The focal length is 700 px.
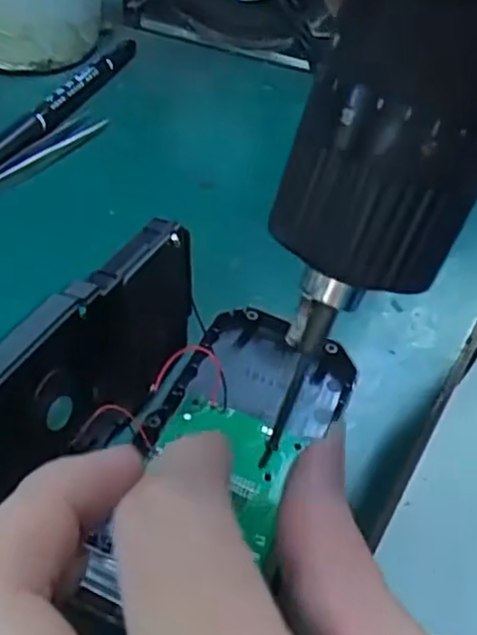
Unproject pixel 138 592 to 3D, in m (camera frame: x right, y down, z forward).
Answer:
(-0.014, 0.039, 0.097)

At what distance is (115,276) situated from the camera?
0.192m

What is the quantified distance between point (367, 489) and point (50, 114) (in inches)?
8.26

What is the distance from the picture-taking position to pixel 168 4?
15.11 inches

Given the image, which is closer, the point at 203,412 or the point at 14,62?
the point at 203,412

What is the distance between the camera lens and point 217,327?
252 mm

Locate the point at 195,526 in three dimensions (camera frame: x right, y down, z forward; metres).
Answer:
(-0.007, 0.032, 0.105)

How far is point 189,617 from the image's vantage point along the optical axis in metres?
0.092

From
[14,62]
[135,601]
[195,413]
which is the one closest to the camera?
[135,601]

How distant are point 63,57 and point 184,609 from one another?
1.029 feet

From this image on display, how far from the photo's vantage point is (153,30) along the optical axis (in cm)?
38.6

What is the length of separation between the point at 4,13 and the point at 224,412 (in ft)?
0.723

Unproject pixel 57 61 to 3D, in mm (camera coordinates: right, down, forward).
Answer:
(-89, -126, 346)

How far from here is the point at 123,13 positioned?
385 millimetres

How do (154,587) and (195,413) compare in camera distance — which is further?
(195,413)

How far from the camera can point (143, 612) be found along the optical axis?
0.311 ft

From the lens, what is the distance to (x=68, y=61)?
0.350 meters

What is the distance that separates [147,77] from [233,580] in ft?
1.028

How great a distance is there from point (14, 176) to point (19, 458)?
5.72 inches

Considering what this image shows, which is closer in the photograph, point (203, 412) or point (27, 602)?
point (27, 602)

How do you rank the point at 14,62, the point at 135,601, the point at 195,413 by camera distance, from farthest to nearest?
the point at 14,62 > the point at 195,413 > the point at 135,601

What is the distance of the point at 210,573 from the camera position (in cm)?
9.9
